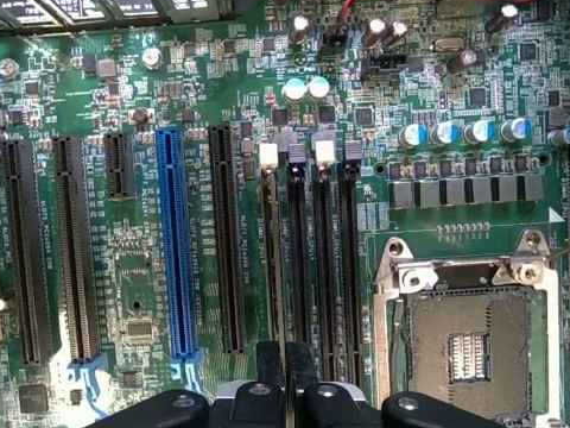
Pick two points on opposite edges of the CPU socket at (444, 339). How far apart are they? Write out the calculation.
True size: about 7.7 cm
Opposite edges: (374, 343), (559, 334)
Size in pixels = sqrt((559 - 374)^2 + (343 - 334)^2) = 185 px
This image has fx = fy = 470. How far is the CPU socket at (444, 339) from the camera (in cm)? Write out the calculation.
Distance = focal length * true size / size in pixels = 470 * 7.7 / 185 = 19.6 cm
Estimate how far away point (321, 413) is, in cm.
10.2
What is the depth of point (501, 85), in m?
0.187
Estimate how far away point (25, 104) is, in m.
0.190
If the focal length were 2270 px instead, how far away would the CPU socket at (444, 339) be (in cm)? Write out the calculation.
Distance = focal length * true size / size in pixels = 2270 * 7.7 / 185 = 94.5 cm
